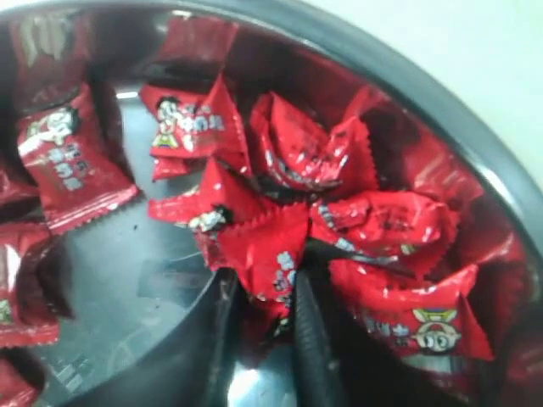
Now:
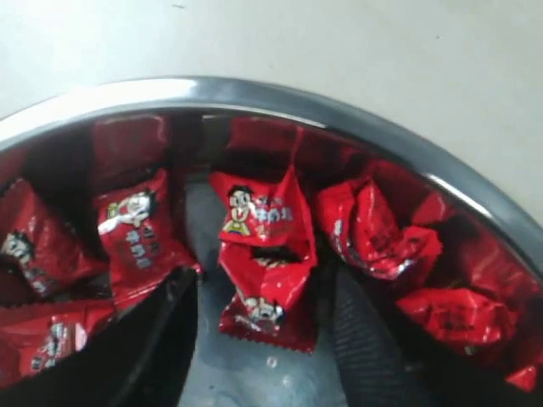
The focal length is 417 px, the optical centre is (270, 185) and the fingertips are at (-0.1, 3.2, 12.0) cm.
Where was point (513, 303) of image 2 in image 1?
[456, 203]
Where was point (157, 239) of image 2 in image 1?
[83, 157]
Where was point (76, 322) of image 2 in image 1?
[9, 246]
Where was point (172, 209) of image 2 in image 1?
[105, 130]
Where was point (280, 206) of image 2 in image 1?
[207, 114]
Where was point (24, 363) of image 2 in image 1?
out of view
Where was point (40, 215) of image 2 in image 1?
out of view
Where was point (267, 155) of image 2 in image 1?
[197, 63]
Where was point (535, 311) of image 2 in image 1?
[478, 214]
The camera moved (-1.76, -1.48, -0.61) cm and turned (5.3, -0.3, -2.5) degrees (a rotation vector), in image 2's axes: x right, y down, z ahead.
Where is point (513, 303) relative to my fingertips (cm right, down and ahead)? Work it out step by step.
Same point in image 1: (456, 203)
Lens distortion: small
With the camera's turn undone = (456, 203) rotated by (-5.3, 0.3, 2.5) degrees = (459, 250)
Parallax in x = 459 - 513 = -54 px
Pixels from centre = 459 - 270 = 189 px
Depth = (focal length * move right - pixels from centre * move ahead) / parallax = (417 * (-1.76) - 189 * (-0.61)) / (-54) = (-733.92 - (-115.29)) / (-54) = -618.63 / (-54) = 11.5 cm
Right of the camera = (x - centre x) * depth / focal length = (513 - 270) * 11.5 / 417 = 6.7 cm
Down from the camera = (y - centre y) * depth / focal length = (303 - 185) * 11.5 / 417 = 3.3 cm
Offset = (right, down, depth) - fingertips = (6.7, 3.3, 11.5) - (-0.1, 3.2, 12.0) = (6.8, 0.1, -0.5) cm
Would the fingertips close on that exact spot? no
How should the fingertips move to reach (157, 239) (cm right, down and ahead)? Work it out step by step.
Same point in image 1: (83, 157)
Lens distortion: small
With the camera's turn undone = (83, 157) rotated by (-5.3, 0.3, 2.5) degrees = (87, 188)
Parallax in x = 87 - 157 = -70 px
Pixels from centre = 87 - 270 = -183 px
Depth = (focal length * move right - pixels from centre * move ahead) / parallax = (417 * (-1.76) - (-183) * (-0.61)) / (-70) = (-733.92 - 111.63) / (-70) = -845.55 / (-70) = 12.1 cm
Right of the camera = (x - centre x) * depth / focal length = (157 - 270) * 12.1 / 417 = -3.3 cm
Down from the camera = (y - centre y) * depth / focal length = (239 - 185) * 12.1 / 417 = 1.6 cm
Offset = (right, down, depth) - fingertips = (-3.3, 1.6, 12.1) - (-0.1, 3.2, 12.0) = (-3.2, -1.6, 0.1) cm
Would the fingertips close on that exact spot? maybe
